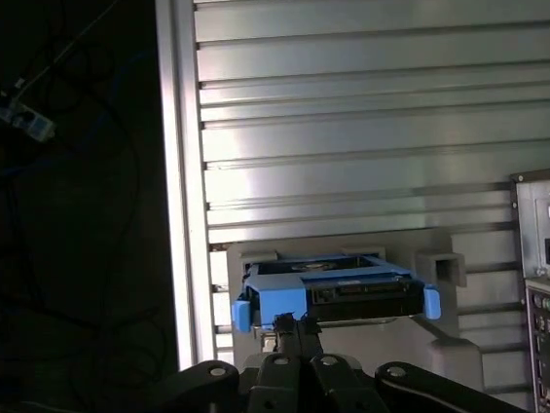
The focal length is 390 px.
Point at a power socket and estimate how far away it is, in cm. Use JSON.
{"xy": [20, 117], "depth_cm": 112.6}
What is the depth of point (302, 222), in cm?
37.2
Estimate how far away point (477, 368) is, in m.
0.227
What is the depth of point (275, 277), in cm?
24.8
